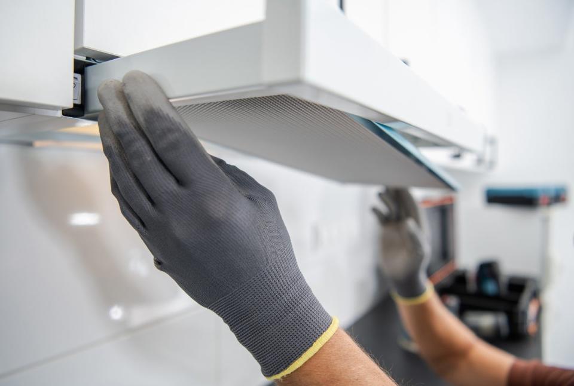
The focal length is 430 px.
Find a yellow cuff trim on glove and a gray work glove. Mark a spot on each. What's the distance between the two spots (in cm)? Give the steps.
Yellow cuff trim on glove: at (309, 351), depth ~ 33.2 cm
Gray work glove: at (208, 226), depth ~ 28.3 cm
Offset across the image ~ 12.1 cm
Depth offset = 33.2 - 28.3 = 4.9 cm
Total distance = sqrt(offset across the image**2 + depth offset**2) = sqrt(12.1**2 + 4.9**2) = 13.1 cm
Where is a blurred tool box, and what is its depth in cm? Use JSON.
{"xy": [492, 302], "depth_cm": 114.2}
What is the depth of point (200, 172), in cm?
27.8
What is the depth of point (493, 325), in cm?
108.6
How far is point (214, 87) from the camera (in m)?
0.24
